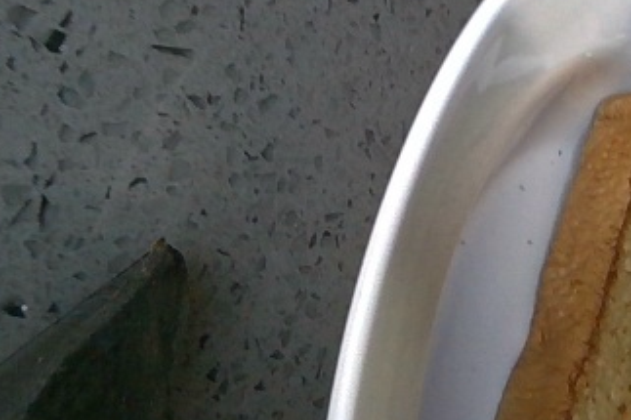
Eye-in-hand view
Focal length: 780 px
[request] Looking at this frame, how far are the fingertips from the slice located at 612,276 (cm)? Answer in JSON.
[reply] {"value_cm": 6.4}
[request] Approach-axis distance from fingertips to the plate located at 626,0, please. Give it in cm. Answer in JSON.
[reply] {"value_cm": 6.6}
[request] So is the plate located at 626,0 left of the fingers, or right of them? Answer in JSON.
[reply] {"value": "right"}
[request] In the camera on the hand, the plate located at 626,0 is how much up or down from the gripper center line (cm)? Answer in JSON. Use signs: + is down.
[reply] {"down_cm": -1.1}
